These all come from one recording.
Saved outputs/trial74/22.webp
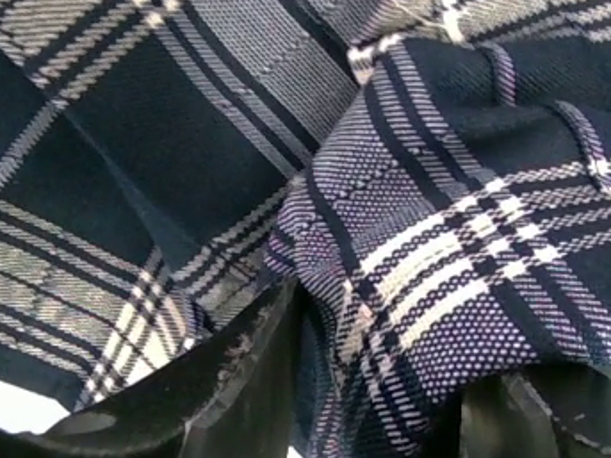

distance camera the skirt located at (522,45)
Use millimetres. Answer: Roughly 159 millimetres.
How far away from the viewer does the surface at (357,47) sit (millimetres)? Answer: Roughly 164 millimetres.
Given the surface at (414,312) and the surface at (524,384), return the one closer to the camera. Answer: The surface at (524,384).
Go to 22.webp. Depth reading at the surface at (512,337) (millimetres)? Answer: Roughly 101 millimetres.
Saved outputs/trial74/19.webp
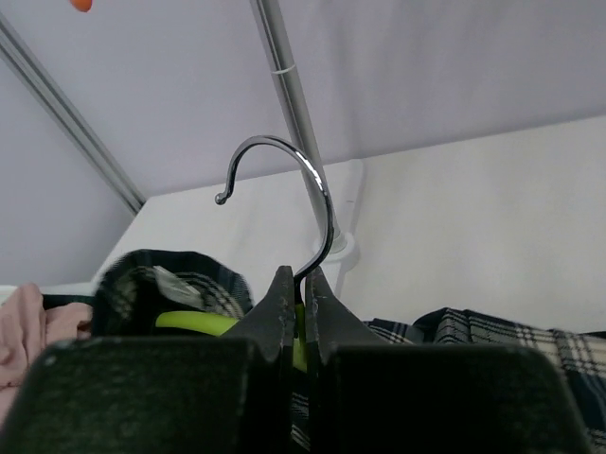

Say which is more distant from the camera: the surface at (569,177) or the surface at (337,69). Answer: The surface at (337,69).
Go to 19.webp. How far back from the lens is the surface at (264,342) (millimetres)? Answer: Roughly 74 millimetres.
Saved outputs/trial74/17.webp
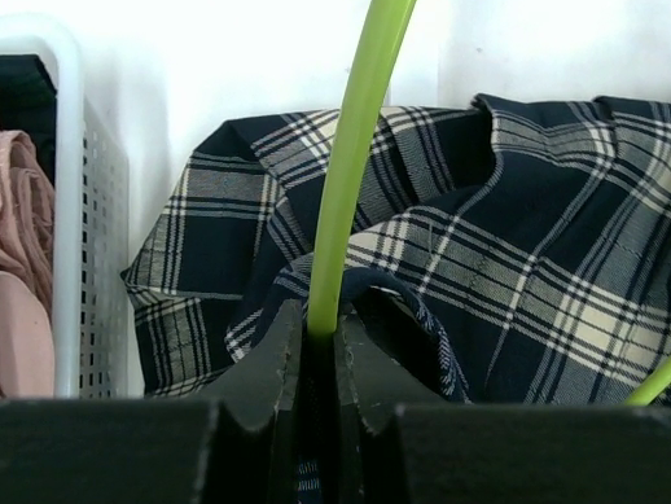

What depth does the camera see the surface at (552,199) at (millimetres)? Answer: Roughly 273 millimetres.
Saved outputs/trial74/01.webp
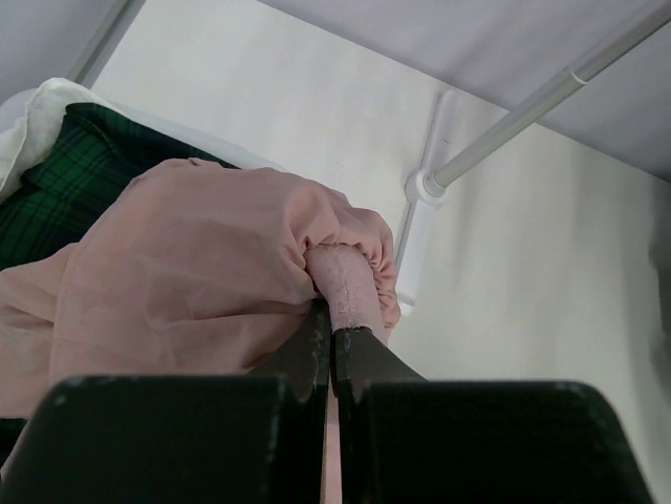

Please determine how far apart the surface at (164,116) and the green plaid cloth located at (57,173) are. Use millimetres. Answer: Roughly 194 millimetres.
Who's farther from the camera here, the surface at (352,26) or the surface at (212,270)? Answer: The surface at (352,26).
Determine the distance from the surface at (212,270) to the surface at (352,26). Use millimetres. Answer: Roughly 589 millimetres.
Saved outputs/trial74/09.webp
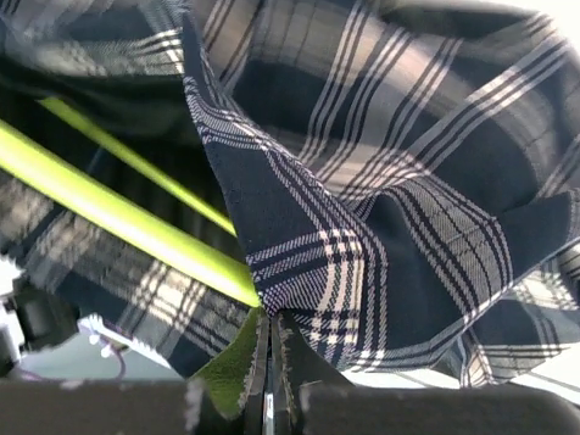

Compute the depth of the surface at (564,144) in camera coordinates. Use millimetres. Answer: Roughly 278 millimetres.
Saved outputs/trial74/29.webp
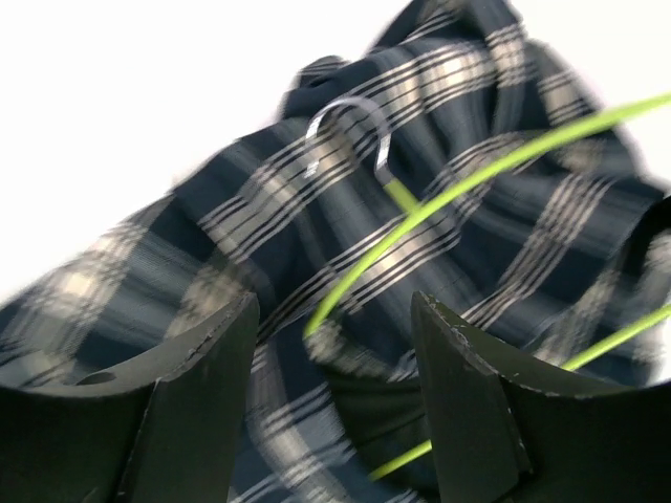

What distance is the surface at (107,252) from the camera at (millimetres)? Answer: Roughly 251 millimetres.
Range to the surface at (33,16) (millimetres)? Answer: Roughly 297 millimetres.
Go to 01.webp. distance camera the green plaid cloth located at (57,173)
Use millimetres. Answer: Roughly 328 millimetres.
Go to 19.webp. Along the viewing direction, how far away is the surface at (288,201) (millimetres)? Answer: Roughly 613 millimetres.
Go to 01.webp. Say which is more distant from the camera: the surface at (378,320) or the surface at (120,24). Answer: The surface at (120,24).
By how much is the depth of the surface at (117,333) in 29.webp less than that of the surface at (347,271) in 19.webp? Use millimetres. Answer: 217 millimetres.
